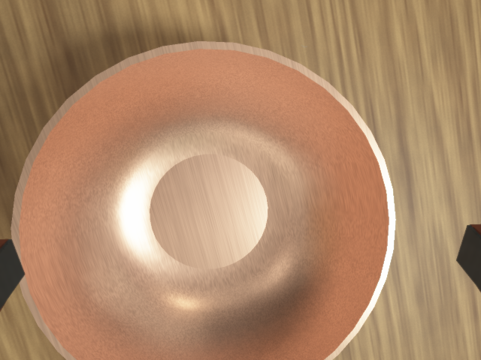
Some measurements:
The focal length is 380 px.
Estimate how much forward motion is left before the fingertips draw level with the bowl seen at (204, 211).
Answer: roughly 4.2in
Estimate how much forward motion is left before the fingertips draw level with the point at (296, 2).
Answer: roughly 6.1in
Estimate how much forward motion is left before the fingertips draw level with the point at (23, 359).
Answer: roughly 2.8in
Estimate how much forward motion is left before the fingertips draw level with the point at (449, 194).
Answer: roughly 5.1in
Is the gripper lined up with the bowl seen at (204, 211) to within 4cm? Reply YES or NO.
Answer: NO
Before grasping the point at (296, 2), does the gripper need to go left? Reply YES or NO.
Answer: NO
